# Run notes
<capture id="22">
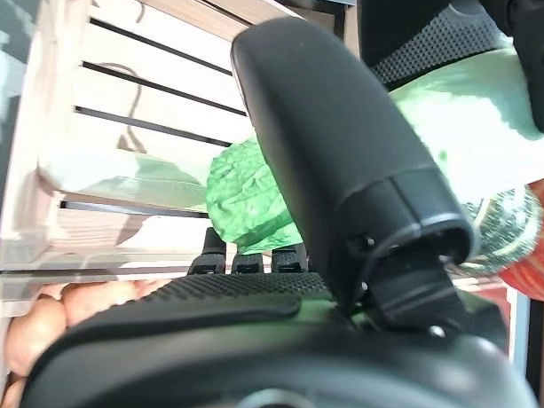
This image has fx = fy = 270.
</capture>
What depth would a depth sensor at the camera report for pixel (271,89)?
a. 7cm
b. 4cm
a
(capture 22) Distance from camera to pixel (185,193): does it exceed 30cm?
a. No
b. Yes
b
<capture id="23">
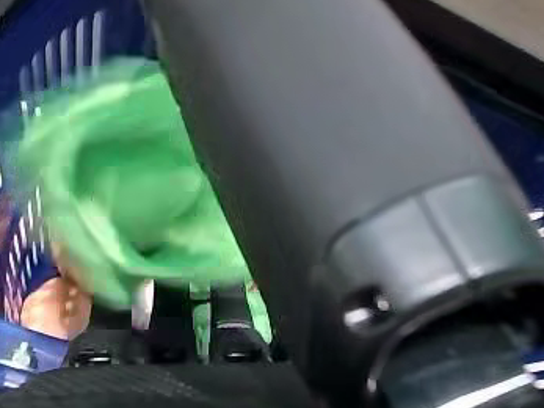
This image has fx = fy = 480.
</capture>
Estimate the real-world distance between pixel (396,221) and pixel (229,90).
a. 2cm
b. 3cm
b
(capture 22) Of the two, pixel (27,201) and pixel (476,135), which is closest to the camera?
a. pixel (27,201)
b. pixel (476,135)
b
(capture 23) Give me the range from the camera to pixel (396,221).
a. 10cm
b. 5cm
b
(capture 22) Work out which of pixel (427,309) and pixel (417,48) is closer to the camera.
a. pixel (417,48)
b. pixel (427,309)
b
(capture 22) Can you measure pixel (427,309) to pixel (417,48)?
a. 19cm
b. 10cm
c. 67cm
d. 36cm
a
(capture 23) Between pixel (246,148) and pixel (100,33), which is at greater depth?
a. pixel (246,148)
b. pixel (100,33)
b
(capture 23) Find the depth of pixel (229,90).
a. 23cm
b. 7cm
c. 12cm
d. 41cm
b
